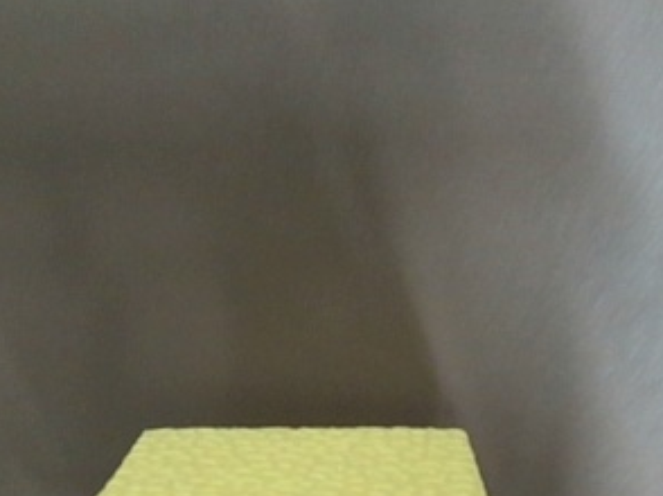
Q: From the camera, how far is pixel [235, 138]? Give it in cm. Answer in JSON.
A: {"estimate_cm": 16.9}
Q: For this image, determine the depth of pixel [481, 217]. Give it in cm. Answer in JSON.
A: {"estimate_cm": 16.2}
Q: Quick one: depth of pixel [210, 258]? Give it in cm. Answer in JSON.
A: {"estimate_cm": 17.2}
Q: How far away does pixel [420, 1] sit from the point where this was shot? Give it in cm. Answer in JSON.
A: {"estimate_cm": 16.0}
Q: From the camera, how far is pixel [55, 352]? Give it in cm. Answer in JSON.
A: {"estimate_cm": 18.0}
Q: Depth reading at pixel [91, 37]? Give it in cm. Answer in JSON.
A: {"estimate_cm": 17.1}
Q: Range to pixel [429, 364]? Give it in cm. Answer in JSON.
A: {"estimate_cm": 16.7}
